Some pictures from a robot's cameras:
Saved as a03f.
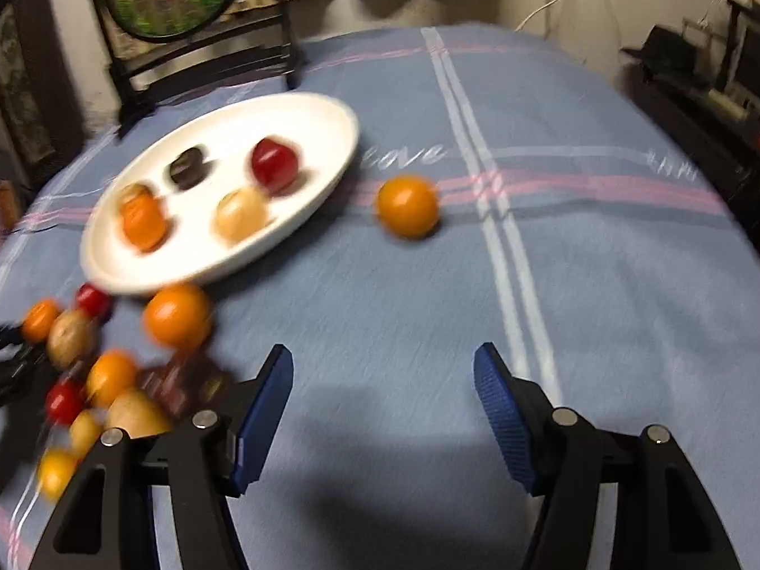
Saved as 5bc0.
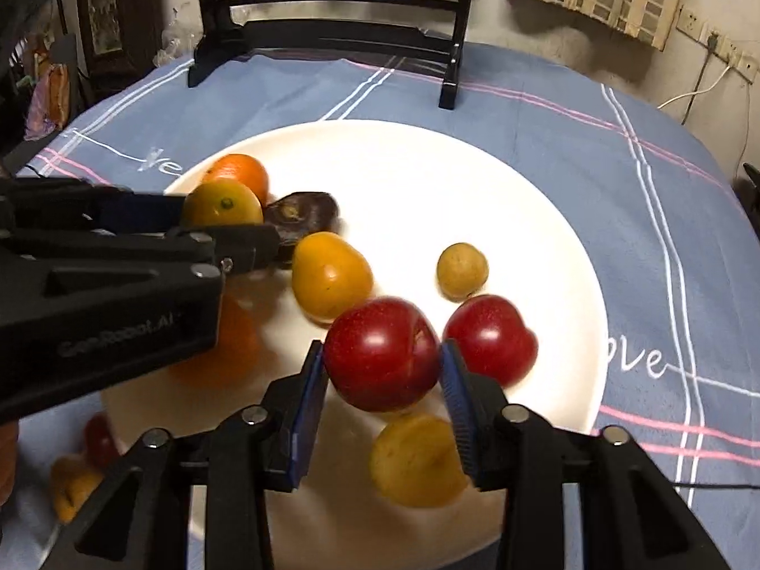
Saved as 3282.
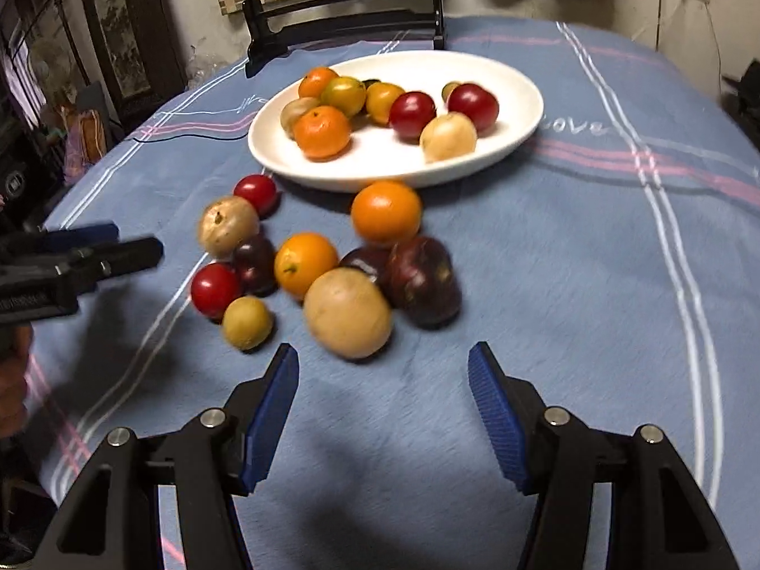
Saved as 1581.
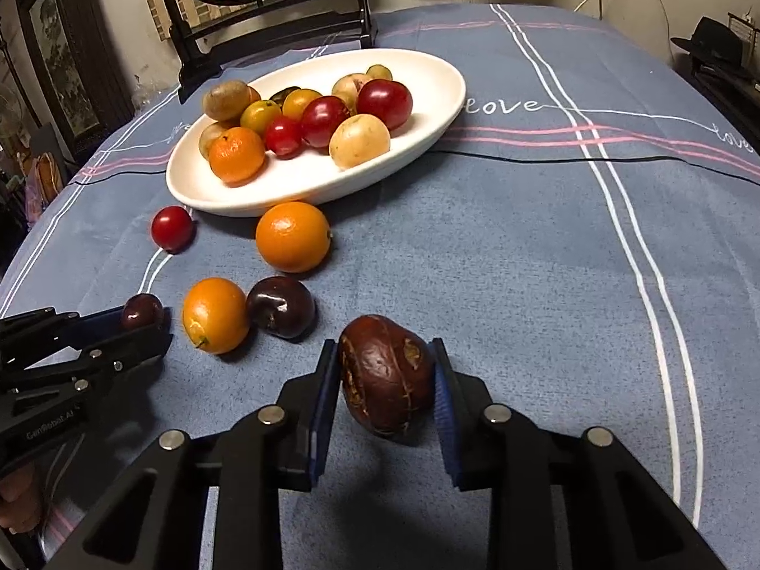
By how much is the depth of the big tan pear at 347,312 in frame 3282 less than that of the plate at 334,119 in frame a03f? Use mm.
140 mm
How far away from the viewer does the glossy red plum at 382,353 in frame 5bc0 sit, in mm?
97 mm
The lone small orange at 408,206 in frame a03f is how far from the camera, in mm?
193 mm
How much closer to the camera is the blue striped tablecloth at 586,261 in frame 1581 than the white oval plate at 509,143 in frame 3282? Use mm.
44 mm
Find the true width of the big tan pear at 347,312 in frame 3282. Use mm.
40 mm
